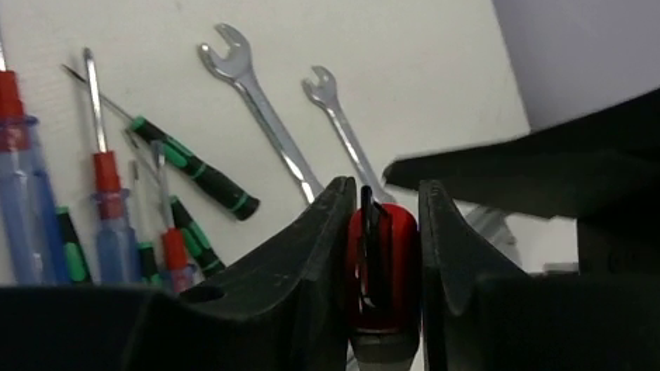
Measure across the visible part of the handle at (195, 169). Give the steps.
Real size: about 9.7 cm
Edge pixels: (132, 121), (252, 213)
Size in pixels = sqrt((252 - 132)^2 + (213 - 121)^2) = 151 px
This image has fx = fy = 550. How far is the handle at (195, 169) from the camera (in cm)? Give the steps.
Depth = focal length * real size / size in pixels = 550 * 9.7 / 151 = 35.3 cm
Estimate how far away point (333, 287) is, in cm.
7.8
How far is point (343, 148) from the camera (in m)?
0.476
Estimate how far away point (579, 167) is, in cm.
16.2
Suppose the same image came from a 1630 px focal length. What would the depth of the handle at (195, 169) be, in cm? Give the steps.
Depth = focal length * real size / size in pixels = 1630 * 9.7 / 151 = 104.7 cm
